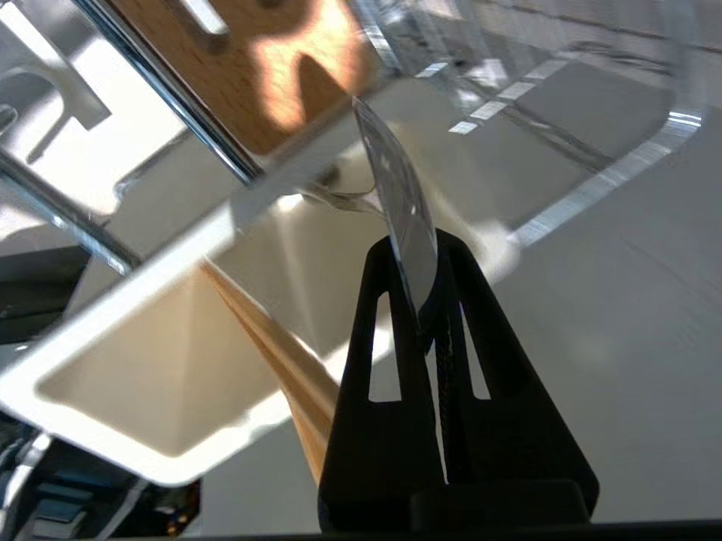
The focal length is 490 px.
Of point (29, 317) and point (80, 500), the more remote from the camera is point (80, 500).
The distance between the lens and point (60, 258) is 0.734 meters.
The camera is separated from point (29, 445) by 0.660 meters.
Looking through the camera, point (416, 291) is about 0.107 meters away.
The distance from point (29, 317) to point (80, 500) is 0.274 meters.
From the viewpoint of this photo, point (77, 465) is 0.678 meters away.
